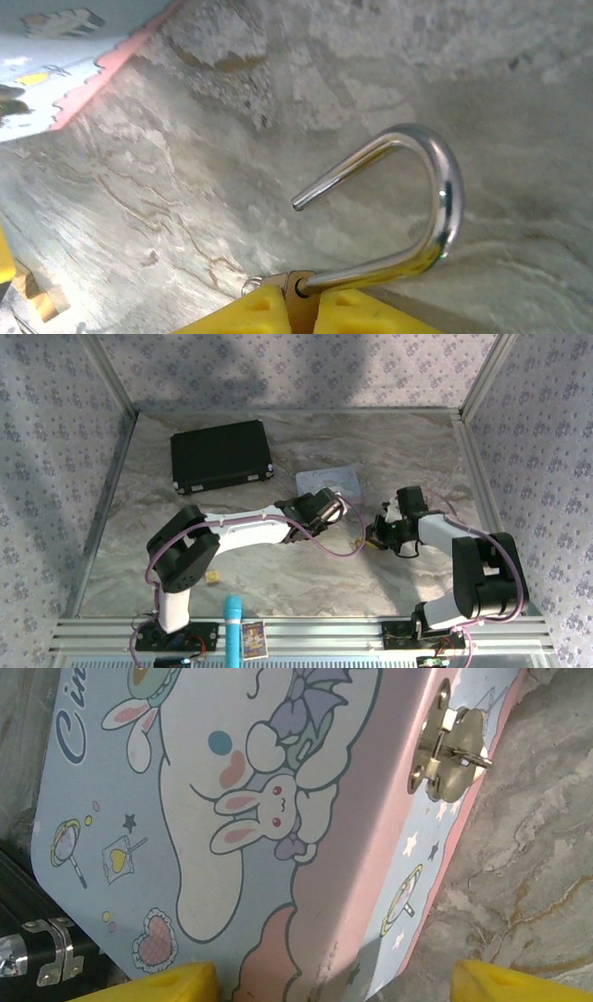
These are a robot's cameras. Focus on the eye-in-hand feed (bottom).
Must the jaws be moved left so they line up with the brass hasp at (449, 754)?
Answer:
no
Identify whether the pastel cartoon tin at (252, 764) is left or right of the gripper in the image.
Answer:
left
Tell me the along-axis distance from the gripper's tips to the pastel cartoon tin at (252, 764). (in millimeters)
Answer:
16
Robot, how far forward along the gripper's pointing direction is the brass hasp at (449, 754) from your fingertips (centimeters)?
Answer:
1.7
